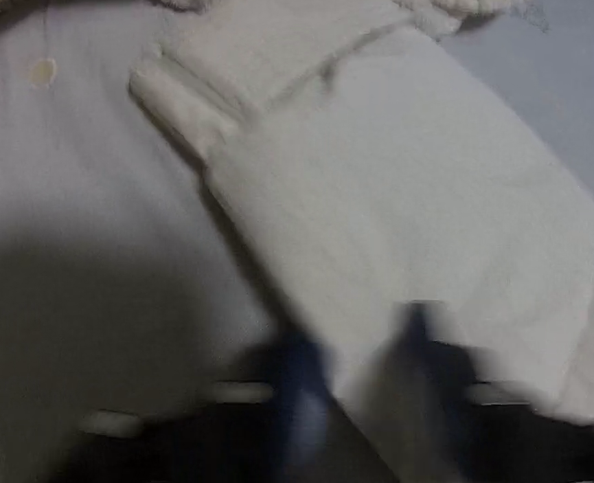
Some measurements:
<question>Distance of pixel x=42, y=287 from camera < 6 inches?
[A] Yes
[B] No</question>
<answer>A</answer>
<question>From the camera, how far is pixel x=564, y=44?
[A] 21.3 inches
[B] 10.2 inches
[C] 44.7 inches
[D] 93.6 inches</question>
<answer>B</answer>
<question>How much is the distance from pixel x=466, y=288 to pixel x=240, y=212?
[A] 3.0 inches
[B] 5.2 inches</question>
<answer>A</answer>
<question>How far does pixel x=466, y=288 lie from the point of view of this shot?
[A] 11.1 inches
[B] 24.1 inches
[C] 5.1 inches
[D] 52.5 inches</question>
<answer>C</answer>
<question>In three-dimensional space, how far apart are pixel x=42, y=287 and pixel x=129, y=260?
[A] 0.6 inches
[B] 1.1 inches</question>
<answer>B</answer>
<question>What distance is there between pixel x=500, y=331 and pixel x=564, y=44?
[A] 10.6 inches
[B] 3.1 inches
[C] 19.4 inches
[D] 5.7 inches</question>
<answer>A</answer>
